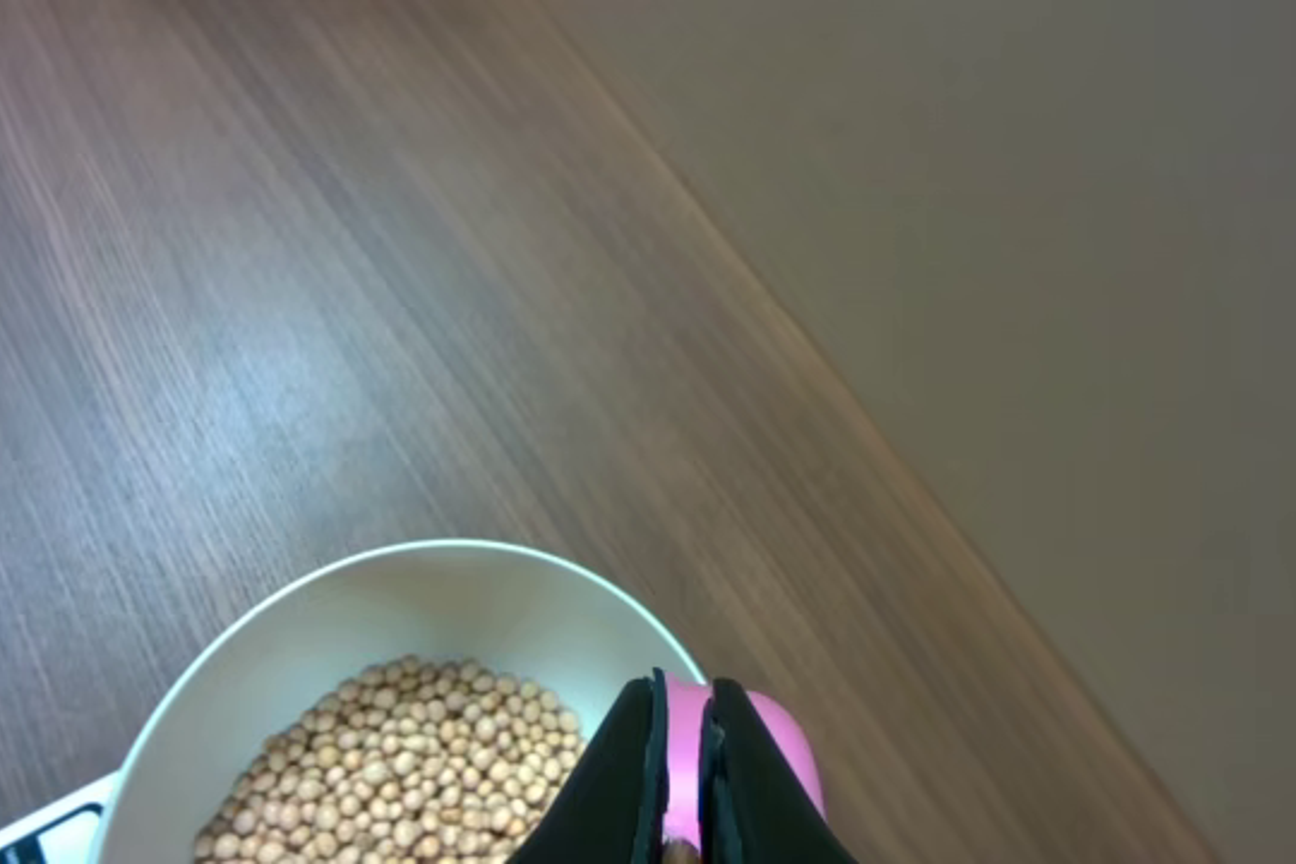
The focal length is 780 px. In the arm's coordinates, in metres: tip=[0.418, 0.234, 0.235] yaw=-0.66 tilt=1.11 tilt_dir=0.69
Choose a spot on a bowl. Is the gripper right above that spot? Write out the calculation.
Bowl: at (498, 603)
Going straight down, the gripper lands: below the picture
Error right in the picture ≈ 0.002 m
Error up in the picture ≈ 0.082 m
Picture right, in the arm's axes = (cos(yaw), sin(yaw)) = (cos(-0.66), sin(-0.66)) = (0.790, -0.613)
Picture up, in the arm's axes = (-sin(yaw), cos(yaw)) = (0.613, 0.790)
Move = error right × picture right + error up × picture up = 0.002 × (0.790, -0.613) + 0.082 × (0.613, 0.790) = (0.052, 0.064) m
Goal = tip + move = (0.418, 0.234) + (0.052, 0.064) = (0.470, 0.298) m
Distance to move = √(0.052² + 0.064²) = 0.082 m
Lined up (within 0.02 m)? 0.082 ≥ 0.02, so no
